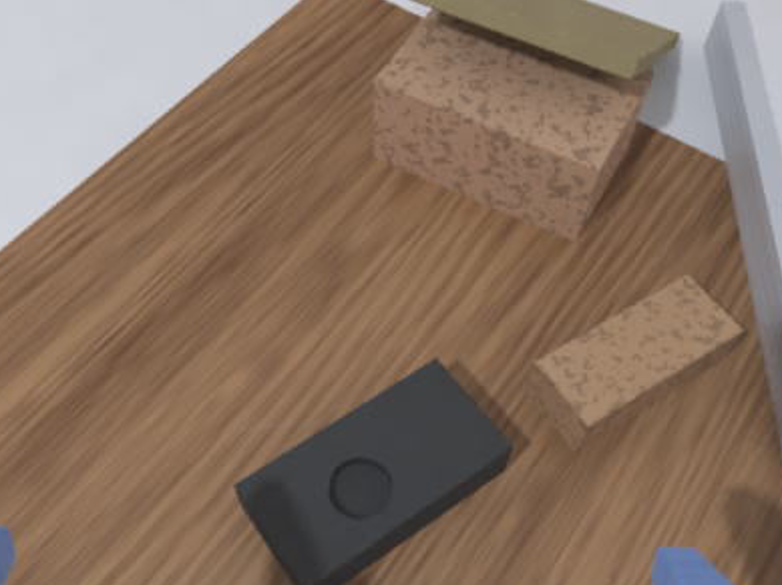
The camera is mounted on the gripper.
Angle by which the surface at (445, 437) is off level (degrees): 0
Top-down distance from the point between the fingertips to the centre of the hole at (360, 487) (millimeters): 42
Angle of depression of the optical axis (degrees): 55
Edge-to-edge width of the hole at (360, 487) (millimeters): 18
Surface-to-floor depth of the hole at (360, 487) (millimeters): 4
